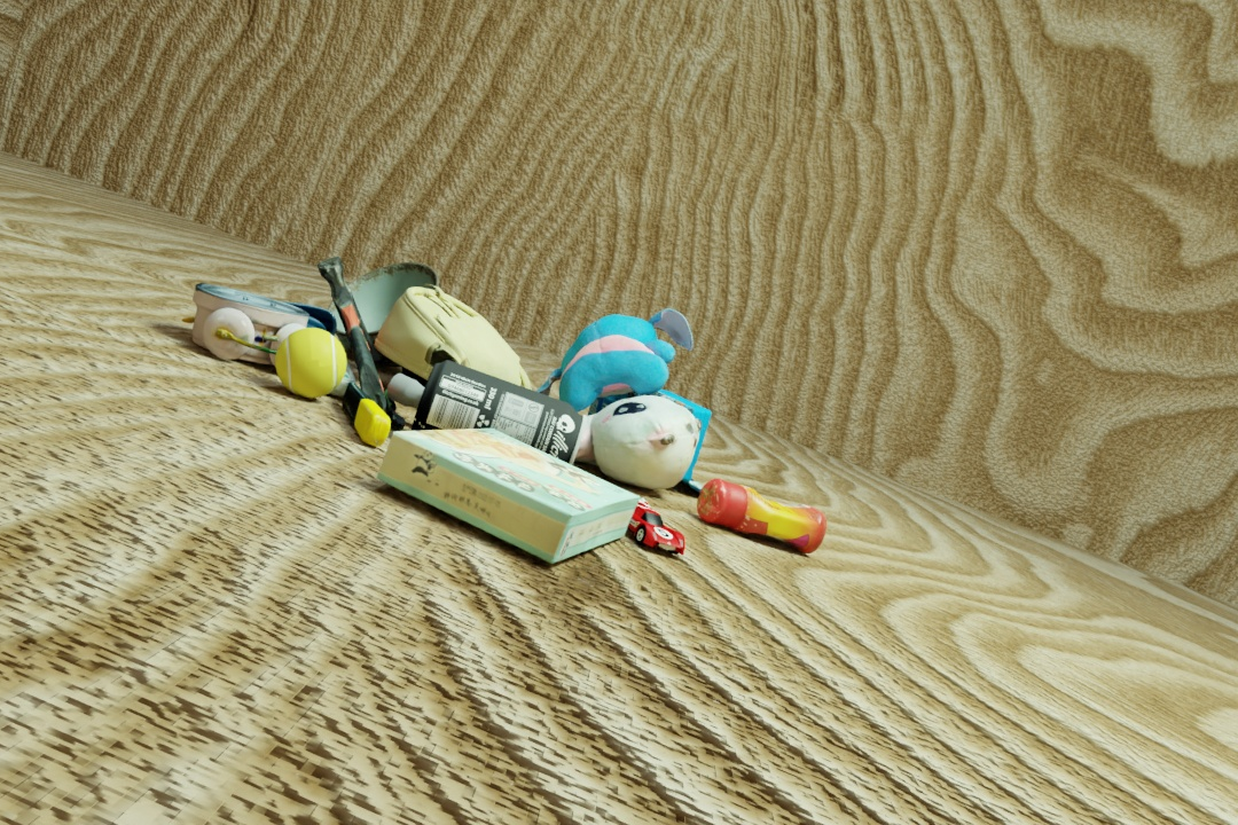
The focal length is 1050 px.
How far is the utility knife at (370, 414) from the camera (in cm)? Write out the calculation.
Opposite edges: (343, 395), (387, 439)
True span across the line of sight: about 5.6 cm
Span in the image = sqrt((387 - 343)^2 + (439 - 395)^2) = 62 px
Distance = focal length * true span / span in the image = 1050 * 5.6 / 62 = 94.8 cm
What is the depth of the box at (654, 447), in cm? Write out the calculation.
Opposite edges: (590, 433), (704, 433)
True span across the line of sight: about 14.4 cm
Span in the image = 704 - 590 = 114 px
Distance = focal length * true span / span in the image = 1050 * 14.4 / 114 = 132.6 cm
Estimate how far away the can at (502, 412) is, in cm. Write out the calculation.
Opposite edges: (423, 390), (581, 429)
True span across the line of sight: about 14.8 cm
Span in the image = sqrt((581 - 423)^2 + (429 - 390)^2) = 163 px
Distance = focal length * true span / span in the image = 1050 * 14.8 / 163 = 95.3 cm
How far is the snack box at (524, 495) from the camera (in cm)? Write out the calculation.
Opposite edges: (392, 435), (619, 540)
True span across the line of sight: about 18.9 cm
Span in the image = sqrt((619 - 392)^2 + (540 - 435)^2) = 250 px
Distance = focal length * true span / span in the image = 1050 * 18.9 / 250 = 79.4 cm
